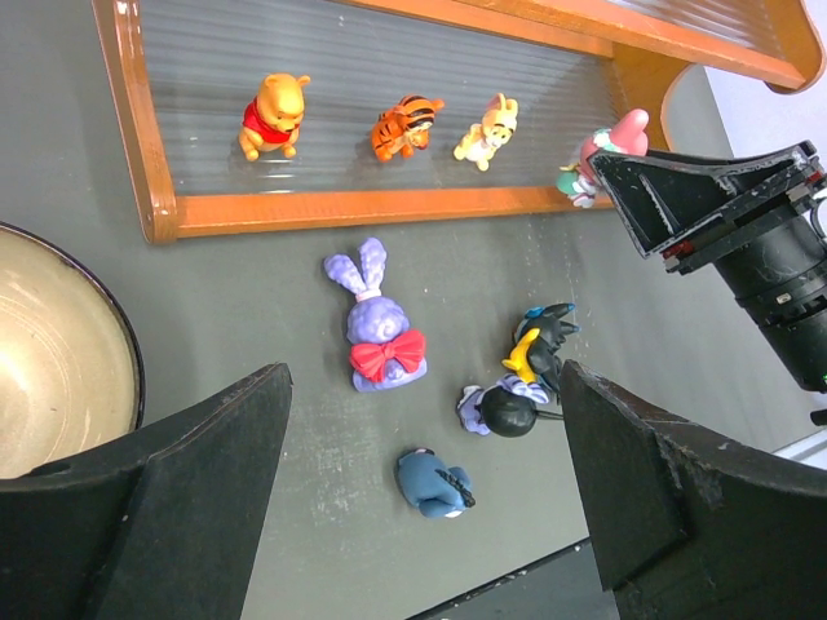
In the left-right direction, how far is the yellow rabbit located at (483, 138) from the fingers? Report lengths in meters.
right by 0.042m
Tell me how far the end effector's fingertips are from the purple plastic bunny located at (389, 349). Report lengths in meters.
0.137m
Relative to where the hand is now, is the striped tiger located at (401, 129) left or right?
left
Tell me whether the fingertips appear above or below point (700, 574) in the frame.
above
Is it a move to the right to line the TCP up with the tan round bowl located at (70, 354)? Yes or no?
no
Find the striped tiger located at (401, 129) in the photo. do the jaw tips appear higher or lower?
lower
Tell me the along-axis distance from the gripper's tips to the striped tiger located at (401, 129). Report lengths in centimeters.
20.5cm
